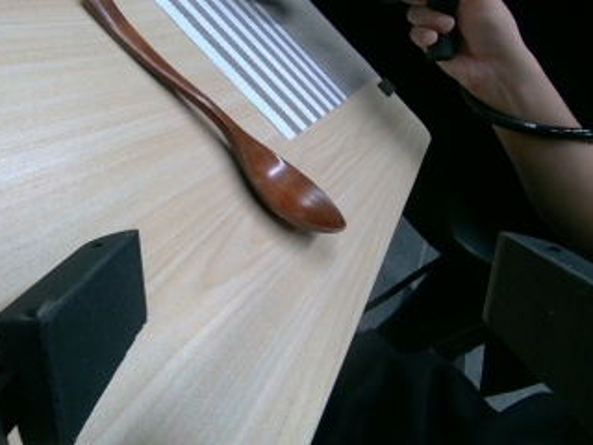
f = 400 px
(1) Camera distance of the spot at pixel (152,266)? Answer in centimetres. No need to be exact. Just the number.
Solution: 15
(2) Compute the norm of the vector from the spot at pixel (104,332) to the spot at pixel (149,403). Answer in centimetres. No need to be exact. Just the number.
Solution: 6
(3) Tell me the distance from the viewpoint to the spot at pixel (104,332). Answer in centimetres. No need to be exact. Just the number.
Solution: 7
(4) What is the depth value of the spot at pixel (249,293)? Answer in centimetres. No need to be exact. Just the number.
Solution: 17
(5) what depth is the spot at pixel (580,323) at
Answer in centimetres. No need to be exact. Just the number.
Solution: 7
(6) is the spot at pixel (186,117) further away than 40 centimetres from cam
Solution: no
